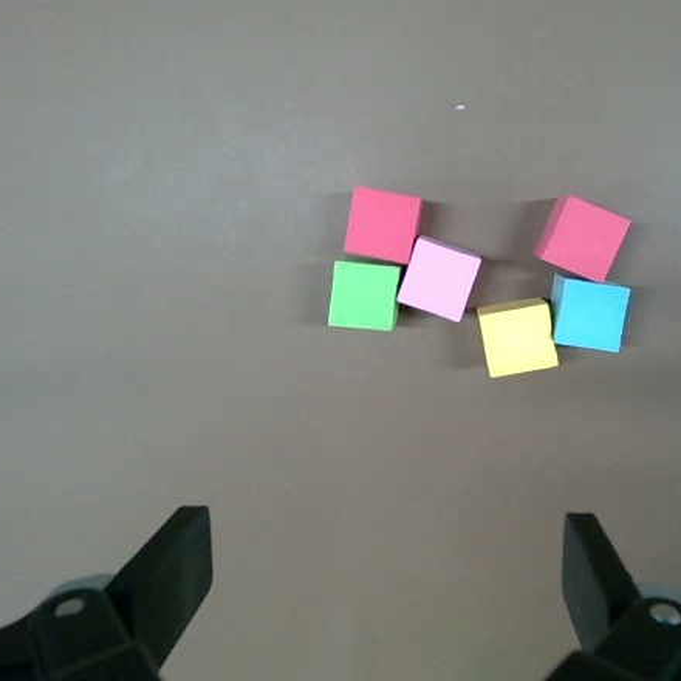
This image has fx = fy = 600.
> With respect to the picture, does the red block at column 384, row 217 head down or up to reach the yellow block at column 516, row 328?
down
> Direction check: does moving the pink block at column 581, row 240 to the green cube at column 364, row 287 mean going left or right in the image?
left
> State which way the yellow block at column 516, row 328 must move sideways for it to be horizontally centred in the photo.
left
